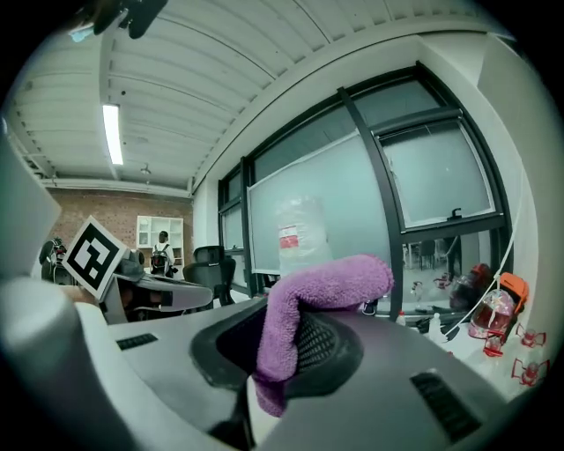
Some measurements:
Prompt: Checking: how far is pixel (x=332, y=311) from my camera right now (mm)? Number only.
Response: 82

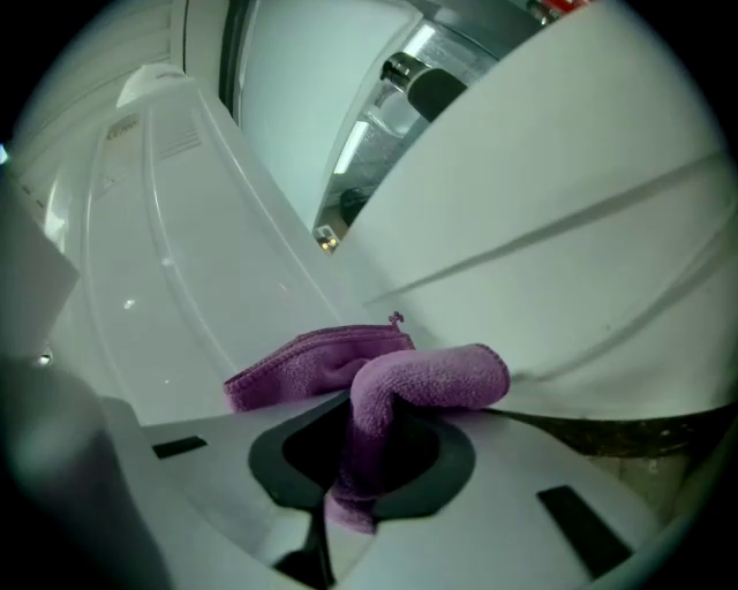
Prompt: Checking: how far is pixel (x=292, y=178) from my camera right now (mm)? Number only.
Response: 756

